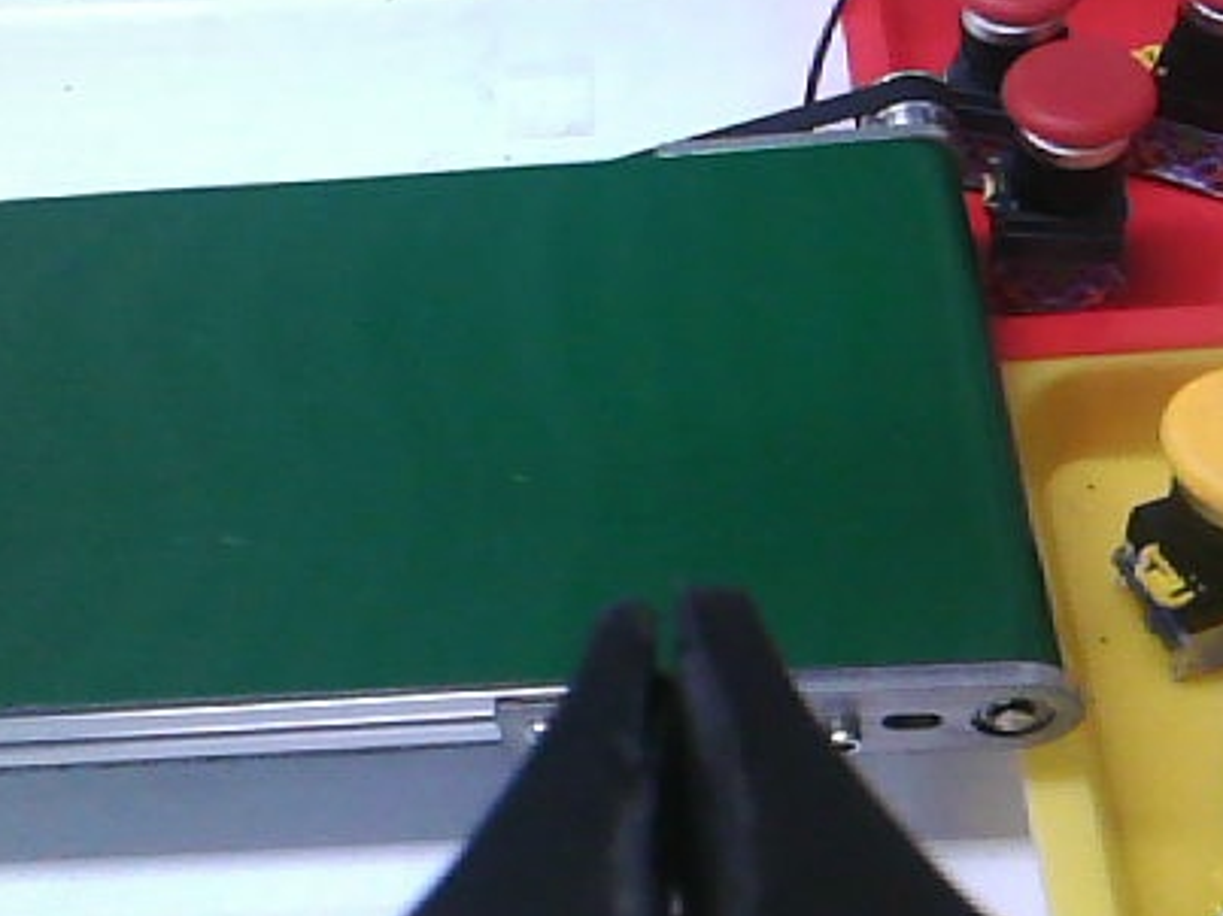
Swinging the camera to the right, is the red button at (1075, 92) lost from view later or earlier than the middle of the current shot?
later
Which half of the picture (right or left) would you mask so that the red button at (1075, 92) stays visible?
left
